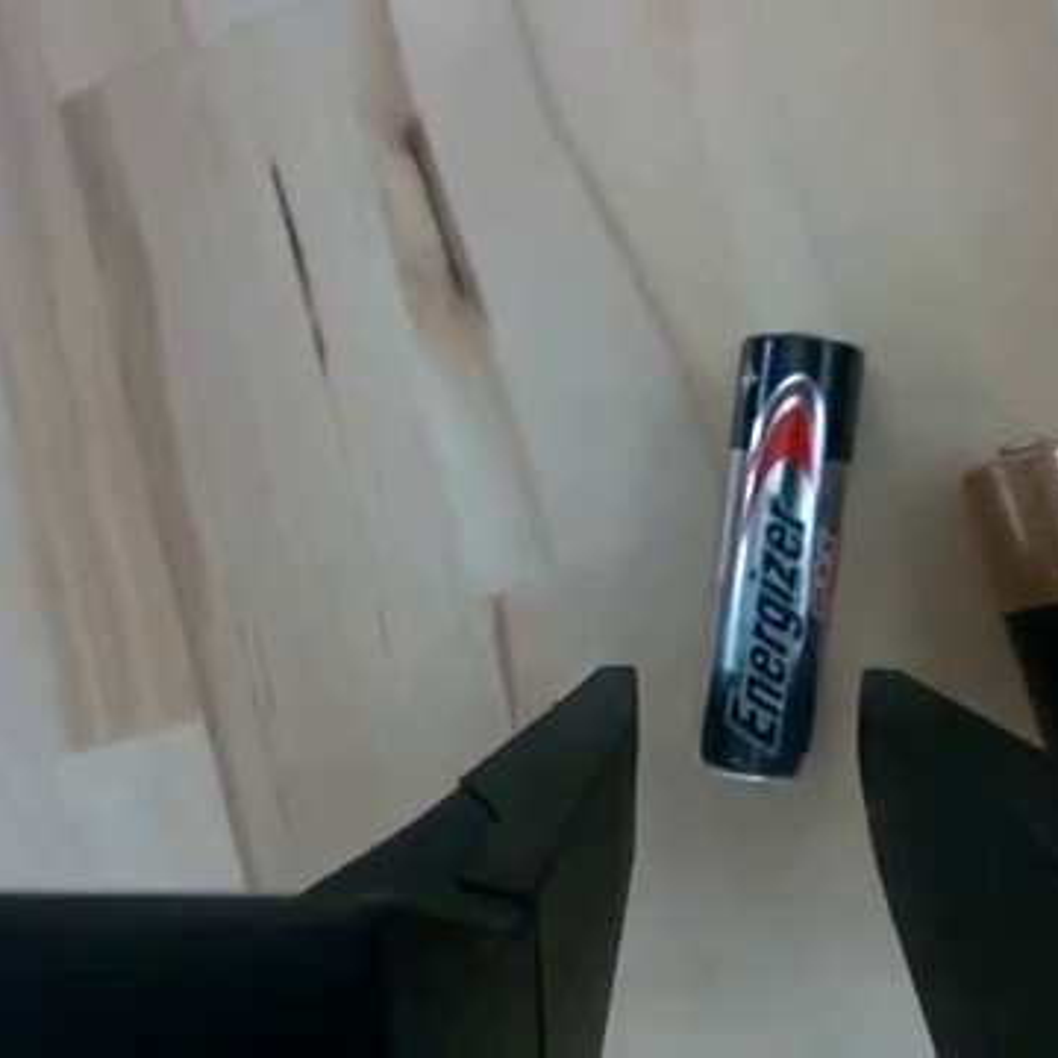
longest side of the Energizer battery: 2 inches
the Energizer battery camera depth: 4 inches
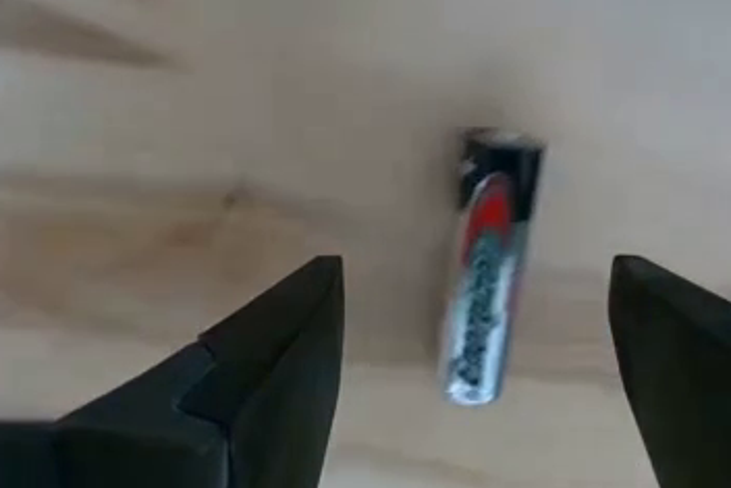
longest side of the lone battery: 2 inches
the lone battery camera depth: 5 inches
